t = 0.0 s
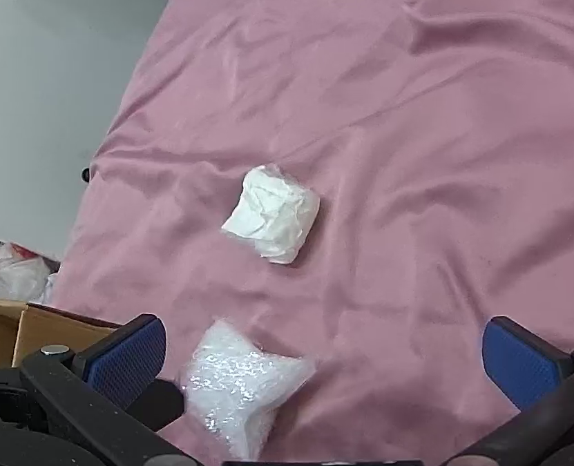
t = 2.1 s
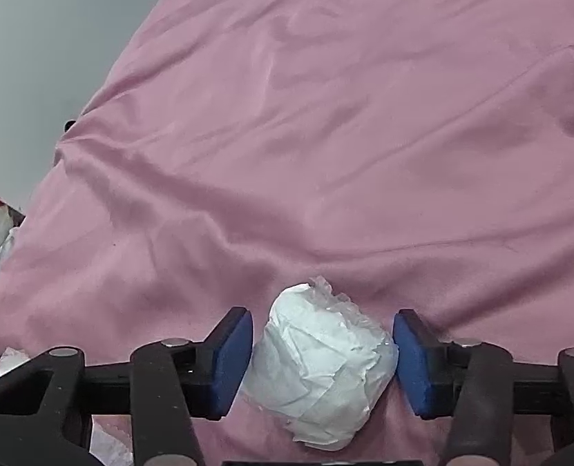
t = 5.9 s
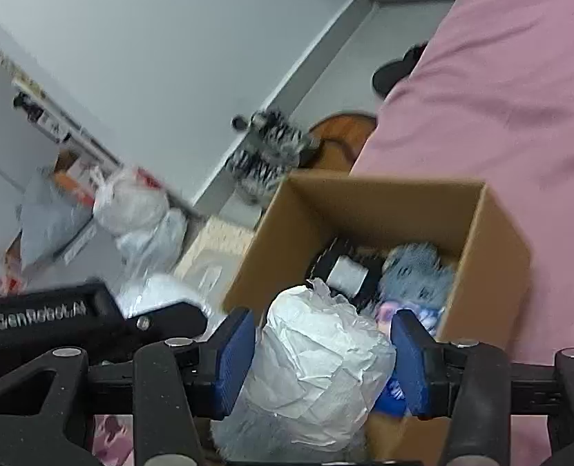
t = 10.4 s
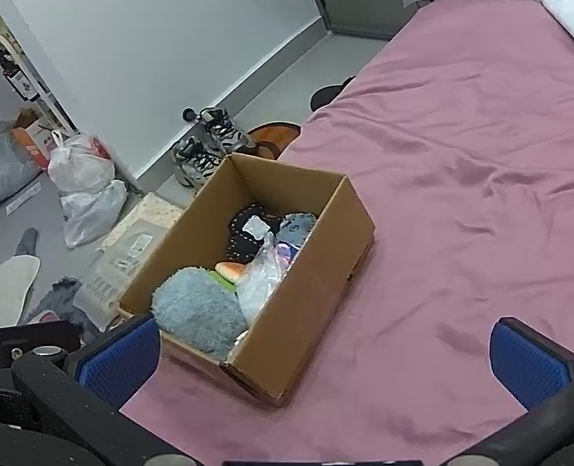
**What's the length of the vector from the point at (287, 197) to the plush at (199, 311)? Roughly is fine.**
about 158 mm

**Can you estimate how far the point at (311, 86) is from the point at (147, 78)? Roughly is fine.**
about 533 mm

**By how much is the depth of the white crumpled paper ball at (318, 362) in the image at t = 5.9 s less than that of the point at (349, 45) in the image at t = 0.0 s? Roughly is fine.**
172 mm

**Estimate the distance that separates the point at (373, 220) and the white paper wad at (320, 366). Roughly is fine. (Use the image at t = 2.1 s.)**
about 71 mm

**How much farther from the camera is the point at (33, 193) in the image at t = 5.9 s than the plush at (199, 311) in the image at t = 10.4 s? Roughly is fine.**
1546 mm

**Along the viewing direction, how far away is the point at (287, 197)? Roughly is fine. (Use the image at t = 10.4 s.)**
about 531 mm

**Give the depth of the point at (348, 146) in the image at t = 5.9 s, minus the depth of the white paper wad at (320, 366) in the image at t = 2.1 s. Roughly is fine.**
1127 mm

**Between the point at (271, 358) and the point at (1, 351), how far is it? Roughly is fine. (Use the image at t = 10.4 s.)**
about 266 mm

